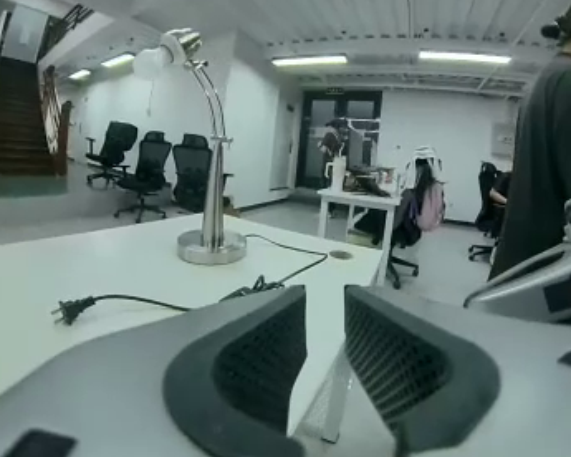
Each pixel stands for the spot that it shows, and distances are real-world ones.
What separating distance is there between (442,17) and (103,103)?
6.373 m

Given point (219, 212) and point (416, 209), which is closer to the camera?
point (219, 212)

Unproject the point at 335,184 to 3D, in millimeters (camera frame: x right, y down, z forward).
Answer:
(384, -335, 1895)

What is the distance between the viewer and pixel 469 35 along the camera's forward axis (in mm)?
2042

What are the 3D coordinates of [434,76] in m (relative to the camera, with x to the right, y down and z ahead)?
(2.609, -2.581, 3.344)

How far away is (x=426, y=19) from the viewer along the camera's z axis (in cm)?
197.7

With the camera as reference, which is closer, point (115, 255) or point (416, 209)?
point (115, 255)

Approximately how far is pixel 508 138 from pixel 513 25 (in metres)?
2.236

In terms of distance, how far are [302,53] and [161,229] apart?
3.687m

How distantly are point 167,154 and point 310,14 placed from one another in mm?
2651

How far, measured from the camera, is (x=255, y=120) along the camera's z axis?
149.87 inches

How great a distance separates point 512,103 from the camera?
9.775 feet

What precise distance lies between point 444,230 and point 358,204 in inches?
113.03

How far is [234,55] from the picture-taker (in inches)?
120.76

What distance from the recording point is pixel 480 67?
2.541 meters

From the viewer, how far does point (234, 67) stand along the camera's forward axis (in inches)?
123.77

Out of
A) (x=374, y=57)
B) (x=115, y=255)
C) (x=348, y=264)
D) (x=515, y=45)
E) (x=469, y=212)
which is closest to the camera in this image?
(x=115, y=255)

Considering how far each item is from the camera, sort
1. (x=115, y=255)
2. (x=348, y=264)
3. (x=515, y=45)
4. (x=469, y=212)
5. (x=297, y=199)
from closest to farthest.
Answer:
(x=115, y=255), (x=348, y=264), (x=515, y=45), (x=469, y=212), (x=297, y=199)

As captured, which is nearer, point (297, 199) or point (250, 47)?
point (250, 47)

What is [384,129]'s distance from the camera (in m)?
4.068

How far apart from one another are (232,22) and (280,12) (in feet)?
2.572

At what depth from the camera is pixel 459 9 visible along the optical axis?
162.9 centimetres

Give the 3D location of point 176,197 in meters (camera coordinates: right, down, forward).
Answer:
(-1.263, -0.315, 2.816)
